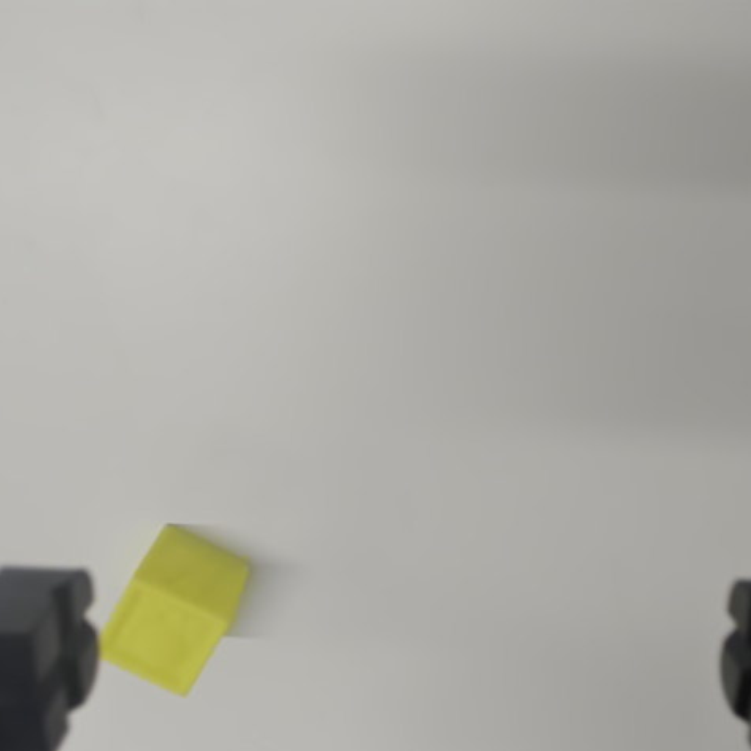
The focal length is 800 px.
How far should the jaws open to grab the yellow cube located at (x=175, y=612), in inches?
about 2.3 inches

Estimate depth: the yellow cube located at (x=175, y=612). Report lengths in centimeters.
about 41.5 centimeters

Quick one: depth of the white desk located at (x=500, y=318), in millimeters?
about 415 millimeters

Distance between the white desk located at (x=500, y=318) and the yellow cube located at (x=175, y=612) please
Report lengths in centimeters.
about 22.5 centimeters

